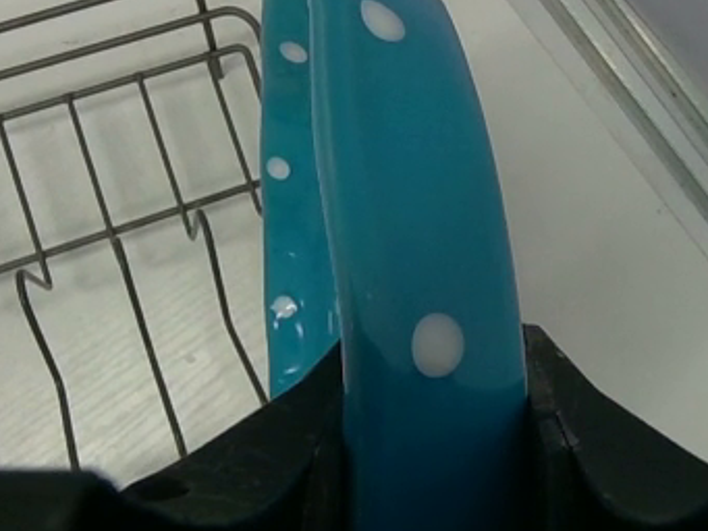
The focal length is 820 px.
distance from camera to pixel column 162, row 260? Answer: approx. 0.370 meters
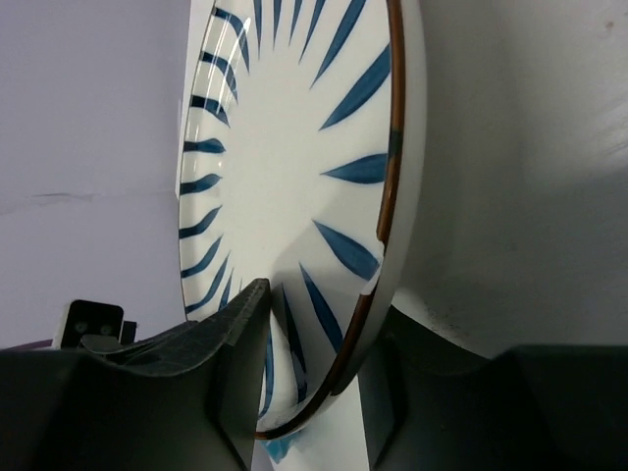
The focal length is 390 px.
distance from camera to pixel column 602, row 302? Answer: approx. 0.085 meters
